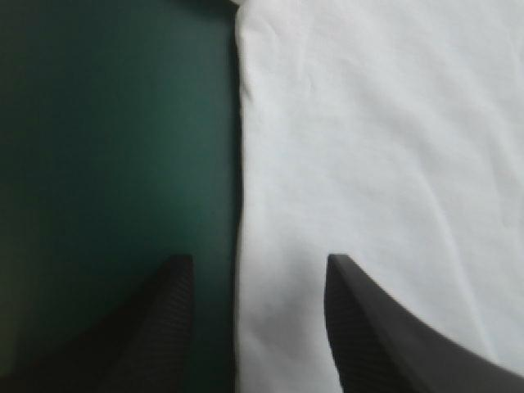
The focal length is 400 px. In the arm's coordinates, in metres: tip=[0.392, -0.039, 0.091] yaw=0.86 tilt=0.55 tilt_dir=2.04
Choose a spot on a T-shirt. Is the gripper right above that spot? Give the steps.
T-shirt: pixel (368, 147)
Where the gripper would land: (253, 277)
Error right in the picture ≈ 0.044 m
Error up in the picture ≈ 0.045 m
Picture right, in the arm's axes = (cos(yaw), sin(yaw)) = (cos(0.86), sin(0.86)) = (0.652, 0.758)
Picture up, in the arm's axes = (-sin(yaw), cos(yaw)) = (-0.758, 0.652)
Move = error right · picture right + error up · picture up = 0.044 · (0.652, 0.758) + 0.045 · (-0.758, 0.652) = (-0.005, 0.063) m
Target = tip + move = (0.392, -0.039) + (-0.005, 0.063) = (0.387, 0.024) m
Distance to move = √((-0.005)² + 0.063²) = 0.063 m
Lined up (within 0.02 m)? 0.063 ≥ 0.02, so no
